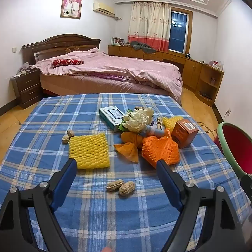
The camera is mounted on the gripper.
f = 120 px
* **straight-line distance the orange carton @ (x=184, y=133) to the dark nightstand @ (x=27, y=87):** 191 cm
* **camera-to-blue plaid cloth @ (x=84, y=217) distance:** 13 cm
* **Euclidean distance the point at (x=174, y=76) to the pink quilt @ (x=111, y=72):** 71 cm
